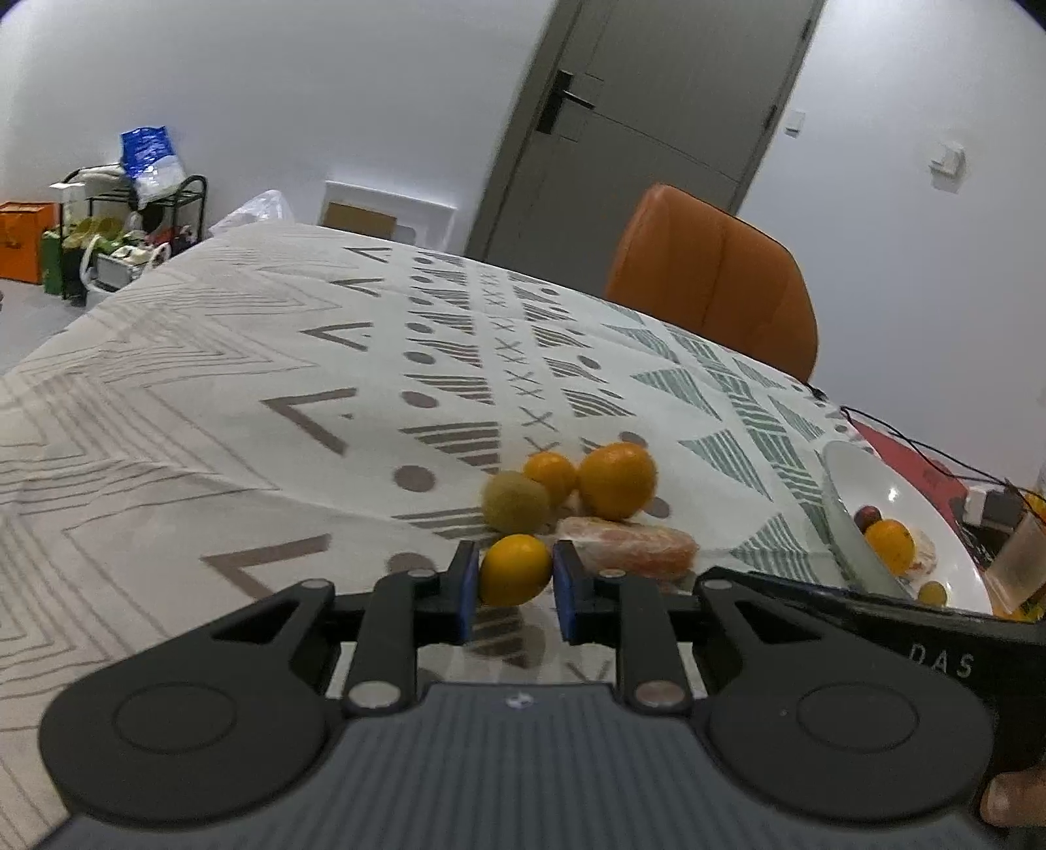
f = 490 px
| the small orange citrus fruit at (619, 473) est. width (meters) | 0.04 |
| farther from lens, the white plate at (858, 479) or the yellow-green fruit at (514, 506) | white plate |
